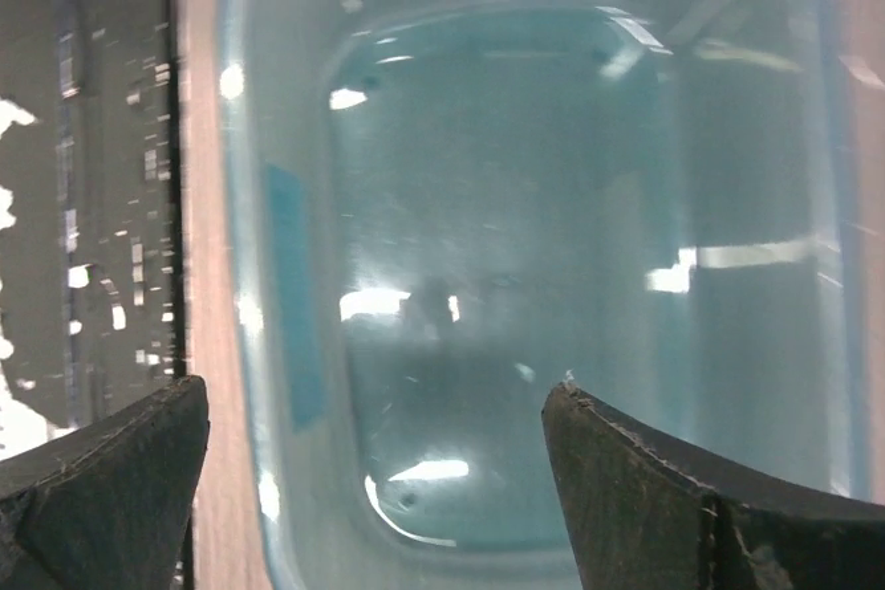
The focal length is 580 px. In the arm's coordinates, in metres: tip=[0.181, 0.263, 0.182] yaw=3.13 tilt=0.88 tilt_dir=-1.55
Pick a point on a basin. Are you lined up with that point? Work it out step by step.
Basin: at (535, 208)
Going straight down, the gripper lands at: (389, 359)
Offset right in the picture ~ 0.081 m
Offset up in the picture ~ 0.084 m
Picture right, in the arm's axes = (cos(yaw), sin(yaw)) = (cos(3.13), sin(3.13)) = (-1.000, 0.012)
Picture up, in the arm's axes = (-sin(yaw), cos(yaw)) = (-0.012, -1.000)
Move = offset right * picture right + offset up * picture up = 0.081 * (-1.000, 0.012) + 0.084 * (-0.012, -1.000) = (-0.082, -0.083) m
Goal = tip + move = (0.181, 0.263) + (-0.082, -0.083) = (0.099, 0.180) m
Distance to move = sqrt((-0.082)**2 + (-0.083)**2) = 0.117 m
Lined up (within 0.02 m)? 0.117 >= 0.02, so no
